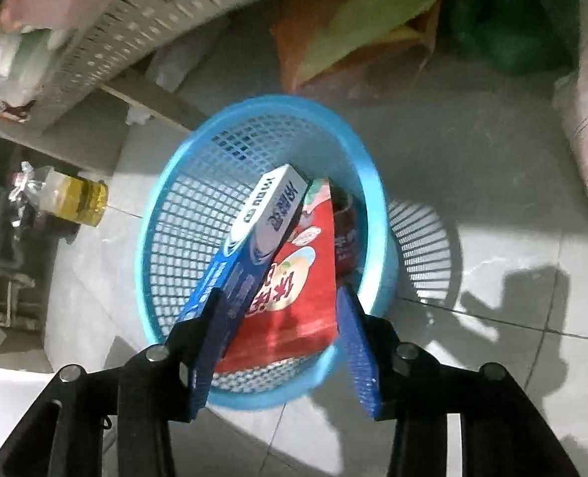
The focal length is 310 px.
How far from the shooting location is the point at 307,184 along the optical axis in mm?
299

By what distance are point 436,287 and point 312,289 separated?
0.621 feet

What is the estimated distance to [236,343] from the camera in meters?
0.209

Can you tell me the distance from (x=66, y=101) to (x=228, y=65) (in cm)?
40.7

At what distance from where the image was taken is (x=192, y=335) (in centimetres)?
8.6

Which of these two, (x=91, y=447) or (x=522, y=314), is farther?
(x=522, y=314)

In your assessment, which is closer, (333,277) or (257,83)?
(333,277)

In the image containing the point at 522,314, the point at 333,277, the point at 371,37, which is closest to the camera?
the point at 333,277

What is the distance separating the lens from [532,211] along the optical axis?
26.4 centimetres

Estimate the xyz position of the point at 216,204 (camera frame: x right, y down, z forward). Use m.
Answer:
(-0.085, -0.037, 0.326)

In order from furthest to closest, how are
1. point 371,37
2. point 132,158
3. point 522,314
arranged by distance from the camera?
point 132,158 > point 371,37 > point 522,314

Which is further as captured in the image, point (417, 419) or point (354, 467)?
point (354, 467)

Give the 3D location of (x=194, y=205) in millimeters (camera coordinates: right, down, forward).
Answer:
(-105, -34, 309)

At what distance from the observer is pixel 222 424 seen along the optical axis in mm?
434

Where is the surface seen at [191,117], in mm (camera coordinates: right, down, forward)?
(-152, -179, 412)

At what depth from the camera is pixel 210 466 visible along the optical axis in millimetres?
427

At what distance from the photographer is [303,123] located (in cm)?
24.0

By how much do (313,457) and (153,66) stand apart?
39.55 inches

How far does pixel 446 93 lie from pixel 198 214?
349 mm

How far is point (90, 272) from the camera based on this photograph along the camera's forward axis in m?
0.838

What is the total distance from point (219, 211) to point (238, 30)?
1.999 ft

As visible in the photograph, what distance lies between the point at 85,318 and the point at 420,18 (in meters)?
1.118

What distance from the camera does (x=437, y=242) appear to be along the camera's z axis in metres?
0.324
